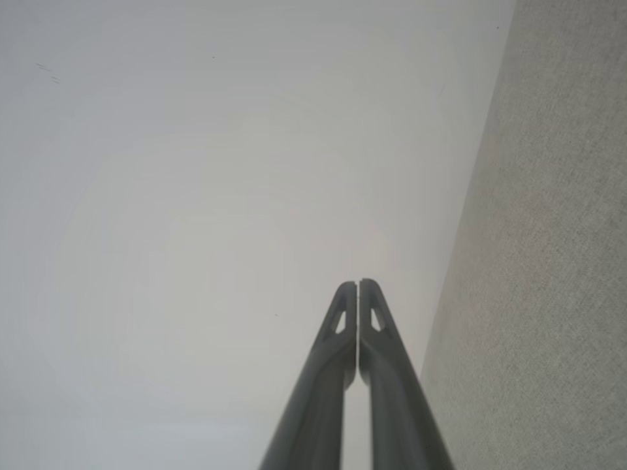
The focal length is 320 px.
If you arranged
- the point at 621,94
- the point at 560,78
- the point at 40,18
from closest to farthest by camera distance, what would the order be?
the point at 621,94 → the point at 560,78 → the point at 40,18

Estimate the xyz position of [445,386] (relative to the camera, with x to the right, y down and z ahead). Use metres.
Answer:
(0.180, 0.207, 0.418)

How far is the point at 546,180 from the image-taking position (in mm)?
204

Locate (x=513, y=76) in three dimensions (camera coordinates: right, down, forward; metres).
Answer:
(0.180, -0.144, 0.268)

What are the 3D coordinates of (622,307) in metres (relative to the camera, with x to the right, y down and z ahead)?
(0.152, 0.036, 0.138)

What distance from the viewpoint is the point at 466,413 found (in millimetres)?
338

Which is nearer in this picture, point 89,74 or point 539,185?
point 539,185

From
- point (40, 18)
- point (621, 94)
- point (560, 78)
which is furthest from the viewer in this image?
point (40, 18)

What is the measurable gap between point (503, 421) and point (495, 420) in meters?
0.016

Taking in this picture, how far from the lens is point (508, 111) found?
273 mm

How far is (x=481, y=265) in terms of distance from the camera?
31.5cm

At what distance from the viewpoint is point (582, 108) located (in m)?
0.170

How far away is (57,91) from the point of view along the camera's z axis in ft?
1.584

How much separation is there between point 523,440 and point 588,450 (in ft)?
0.233

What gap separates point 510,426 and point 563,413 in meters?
0.076

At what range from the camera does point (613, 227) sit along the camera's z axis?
0.475 feet

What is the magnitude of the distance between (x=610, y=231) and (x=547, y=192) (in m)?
0.063

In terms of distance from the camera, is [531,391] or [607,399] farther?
[531,391]

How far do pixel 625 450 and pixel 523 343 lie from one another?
9.4cm

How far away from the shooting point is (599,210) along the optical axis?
0.154 metres

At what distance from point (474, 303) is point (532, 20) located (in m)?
0.266

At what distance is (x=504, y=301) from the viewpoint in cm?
25.7

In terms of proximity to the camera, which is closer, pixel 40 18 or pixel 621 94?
pixel 621 94
